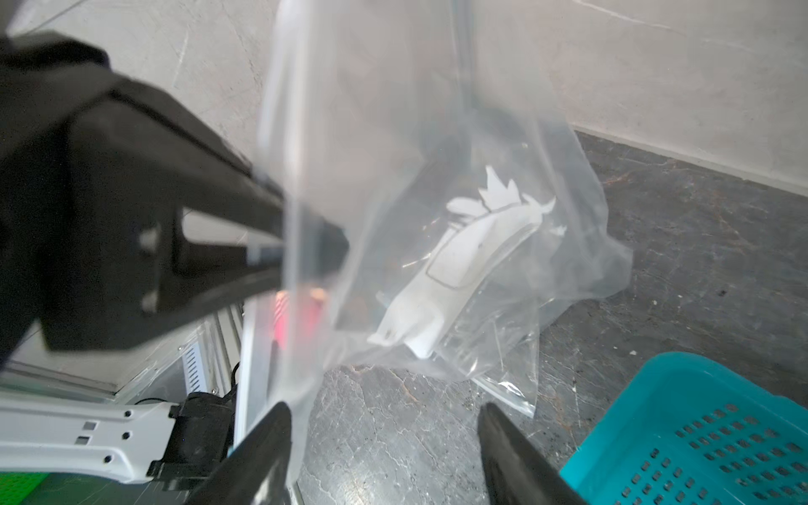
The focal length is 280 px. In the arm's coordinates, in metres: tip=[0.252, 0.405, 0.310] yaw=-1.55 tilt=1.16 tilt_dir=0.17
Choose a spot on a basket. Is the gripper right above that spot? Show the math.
Basket: pixel (697, 439)
Going straight down, the gripper lands at: (475, 472)
Error right in the picture ≈ 0.198 m
Error up in the picture ≈ 0.021 m
Picture right, in the arm's axes = (cos(yaw), sin(yaw)) = (cos(-1.55), sin(-1.55)) = (0.021, -1.000)
Picture up, in the arm's axes = (-sin(yaw), cos(yaw)) = (1.000, 0.021)
Move = error right × picture right + error up × picture up = 0.198 × (0.021, -1.000) + 0.021 × (1.000, 0.021) = (0.025, -0.198) m
Goal = tip + move = (0.252, 0.405) + (0.025, -0.198) = (0.277, 0.207) m
Length of the move = √(0.025² + (-0.198)²) = 0.200 m
Lined up (within 0.02 m)? 0.200 ≥ 0.02, so no
